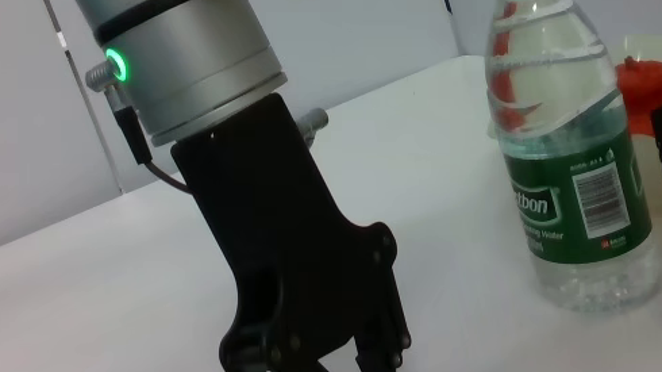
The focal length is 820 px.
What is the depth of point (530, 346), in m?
0.38
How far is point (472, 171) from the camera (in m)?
0.60
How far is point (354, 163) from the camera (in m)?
0.70
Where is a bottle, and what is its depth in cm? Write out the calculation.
Location: (557, 107)
Edge pixels: (497, 138), (623, 107)
Apparent size = sqrt((623 - 497)**2 + (138 - 107)**2) = 130 px
Real size ~ 5.8 cm
Distance from the camera = focal length * real size / apparent size = 820 * 5.8 / 130 = 36.6 cm
